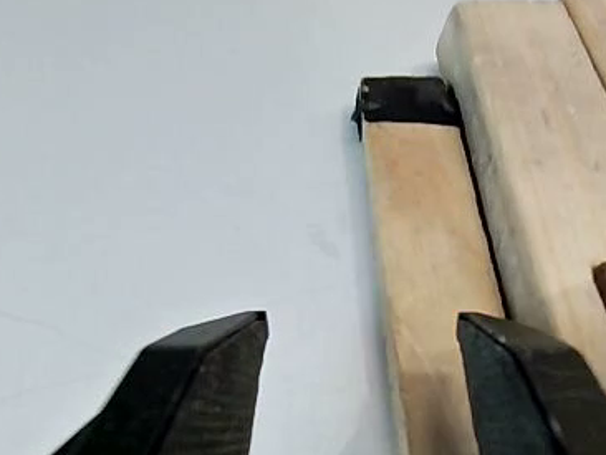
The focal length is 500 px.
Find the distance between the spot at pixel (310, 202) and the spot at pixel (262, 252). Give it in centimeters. 2.2 centimeters
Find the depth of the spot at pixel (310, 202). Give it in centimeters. 15.0 centimeters
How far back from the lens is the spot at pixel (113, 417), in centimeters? 6.3 centimeters
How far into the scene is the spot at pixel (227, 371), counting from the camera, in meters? 0.077 meters
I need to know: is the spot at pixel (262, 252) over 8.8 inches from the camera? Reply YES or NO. NO
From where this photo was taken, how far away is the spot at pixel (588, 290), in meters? 0.105 meters
